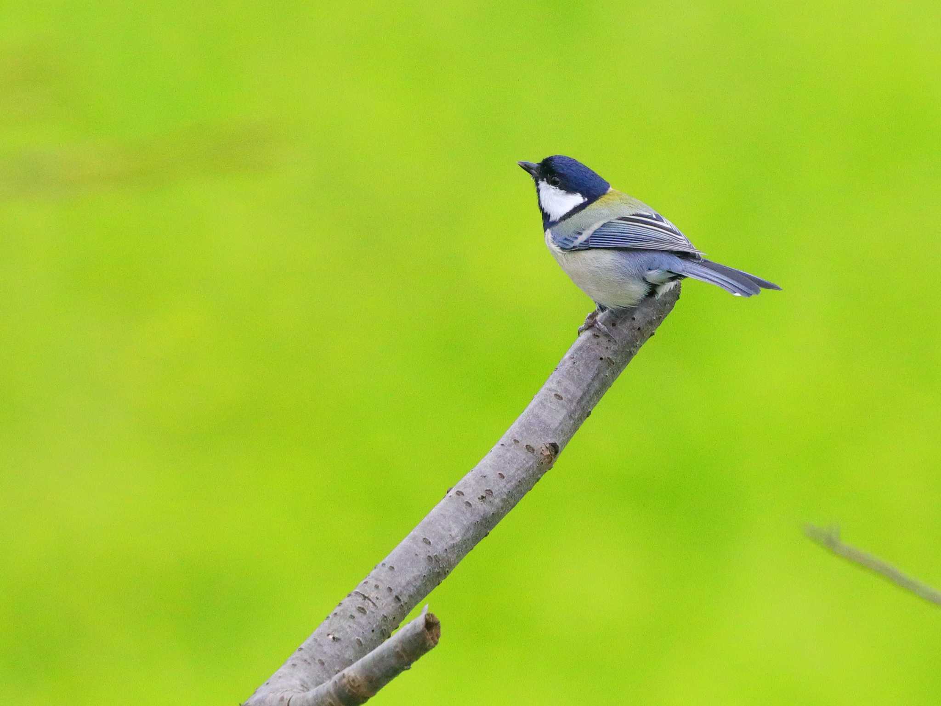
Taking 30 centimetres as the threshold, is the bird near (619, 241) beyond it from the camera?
Yes
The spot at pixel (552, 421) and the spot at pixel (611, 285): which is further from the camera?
The spot at pixel (611, 285)
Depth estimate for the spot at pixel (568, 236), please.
63.0 centimetres
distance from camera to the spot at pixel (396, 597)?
44.6 centimetres
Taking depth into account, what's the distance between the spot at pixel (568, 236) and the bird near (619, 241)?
2.9 centimetres
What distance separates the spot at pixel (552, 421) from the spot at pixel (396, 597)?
9.0 centimetres
